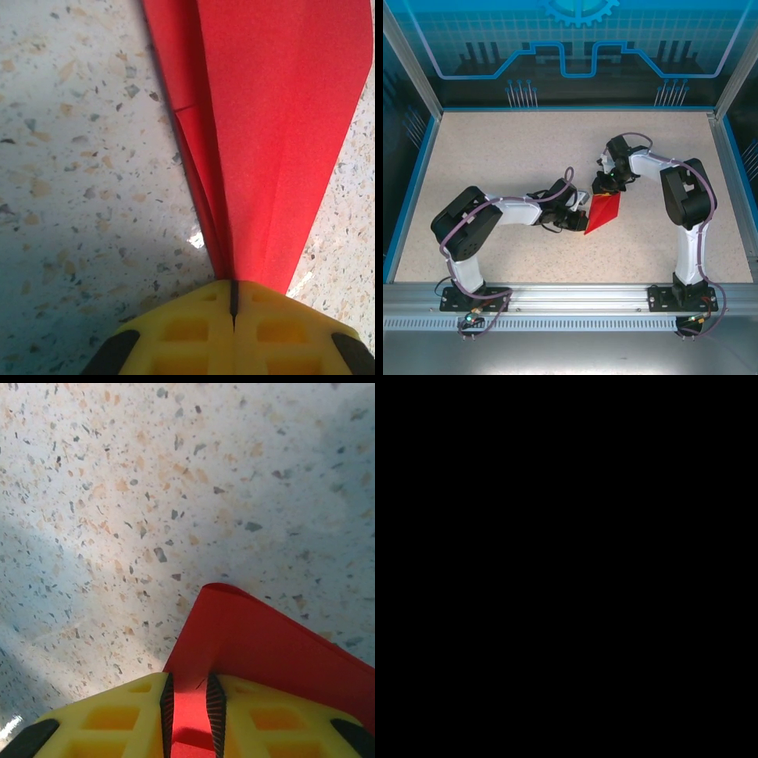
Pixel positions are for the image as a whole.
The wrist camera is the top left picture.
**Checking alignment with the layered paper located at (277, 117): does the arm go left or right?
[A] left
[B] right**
B

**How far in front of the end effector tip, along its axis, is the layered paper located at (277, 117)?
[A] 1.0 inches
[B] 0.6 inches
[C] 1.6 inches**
A

